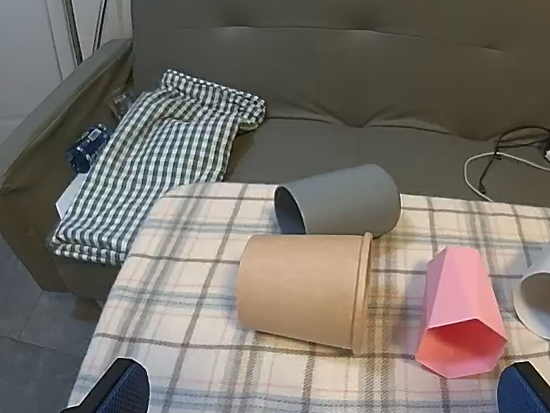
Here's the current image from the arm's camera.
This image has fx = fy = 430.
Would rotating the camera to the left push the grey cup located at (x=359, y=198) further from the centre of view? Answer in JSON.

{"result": "yes"}

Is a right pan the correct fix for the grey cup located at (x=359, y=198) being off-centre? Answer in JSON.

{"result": "yes"}

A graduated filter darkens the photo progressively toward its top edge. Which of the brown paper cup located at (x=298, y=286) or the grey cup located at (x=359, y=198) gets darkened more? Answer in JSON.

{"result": "the grey cup"}

